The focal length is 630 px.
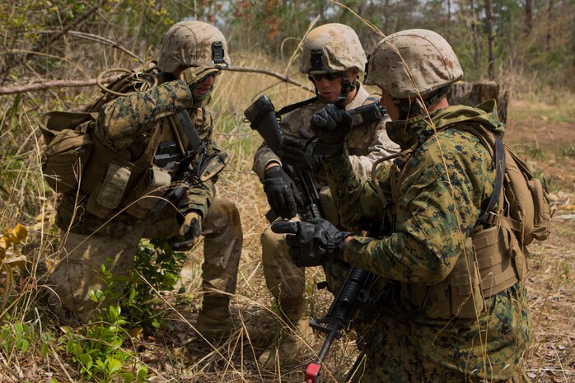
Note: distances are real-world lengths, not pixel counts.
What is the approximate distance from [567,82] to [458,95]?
11333mm

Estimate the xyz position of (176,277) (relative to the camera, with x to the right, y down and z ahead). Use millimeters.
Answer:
(-678, 529, 3861)

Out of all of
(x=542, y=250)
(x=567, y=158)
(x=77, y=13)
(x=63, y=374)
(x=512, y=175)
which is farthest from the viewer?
(x=567, y=158)

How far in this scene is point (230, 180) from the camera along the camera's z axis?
5.84 meters

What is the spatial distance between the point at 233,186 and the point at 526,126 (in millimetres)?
7042

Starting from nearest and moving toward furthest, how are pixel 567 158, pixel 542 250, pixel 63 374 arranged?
pixel 63 374 → pixel 542 250 → pixel 567 158

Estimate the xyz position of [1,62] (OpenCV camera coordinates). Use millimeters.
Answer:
(-2475, -1118, 5457)

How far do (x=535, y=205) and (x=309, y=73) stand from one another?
1.66 m

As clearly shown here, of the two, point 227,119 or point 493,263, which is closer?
point 493,263

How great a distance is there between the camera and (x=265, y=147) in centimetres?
391

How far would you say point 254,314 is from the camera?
4.00 m

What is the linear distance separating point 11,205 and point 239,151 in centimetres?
253

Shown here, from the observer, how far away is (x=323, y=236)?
247cm

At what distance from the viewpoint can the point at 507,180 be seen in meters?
2.42

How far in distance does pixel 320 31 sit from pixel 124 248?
5.67 ft

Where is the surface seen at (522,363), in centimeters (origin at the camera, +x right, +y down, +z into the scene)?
(103, 75, 275)

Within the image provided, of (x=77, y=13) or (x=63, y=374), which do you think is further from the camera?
(x=77, y=13)

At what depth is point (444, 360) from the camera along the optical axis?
8.15 feet

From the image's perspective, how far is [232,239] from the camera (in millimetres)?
3848

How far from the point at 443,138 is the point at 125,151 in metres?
1.92

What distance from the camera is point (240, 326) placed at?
12.7ft

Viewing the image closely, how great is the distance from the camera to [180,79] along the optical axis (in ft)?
11.6
